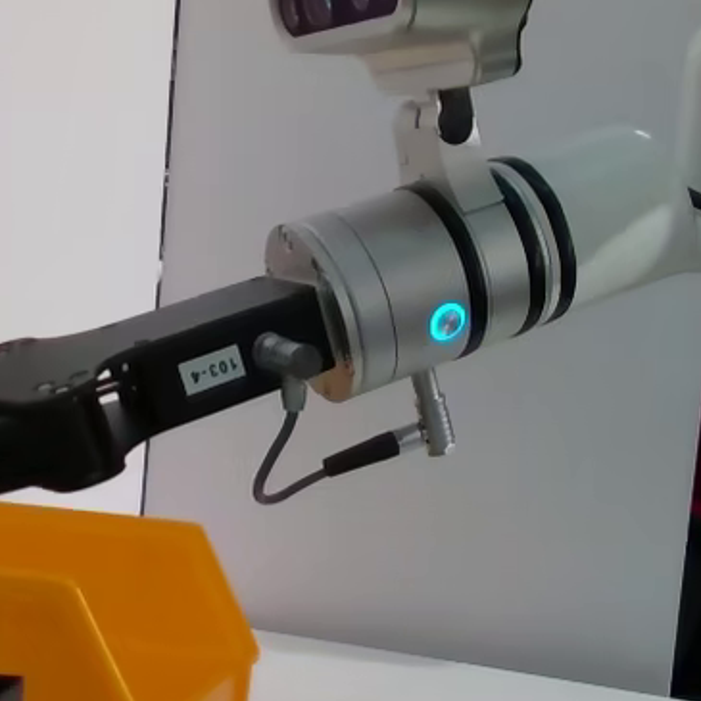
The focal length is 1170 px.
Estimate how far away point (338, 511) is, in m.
0.863
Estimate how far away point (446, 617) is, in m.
0.857
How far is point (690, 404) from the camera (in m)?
0.821
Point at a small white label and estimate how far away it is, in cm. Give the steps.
Pixel: (214, 367)
Opposite edges: (183, 380), (241, 360)
Size in pixels = √((241 − 183)² + (380 − 360)²) = 61 px
Real size ≈ 1.9 cm
Depth = focal length × real size / size in pixels = 1170 × 1.9 / 61 = 36.4 cm
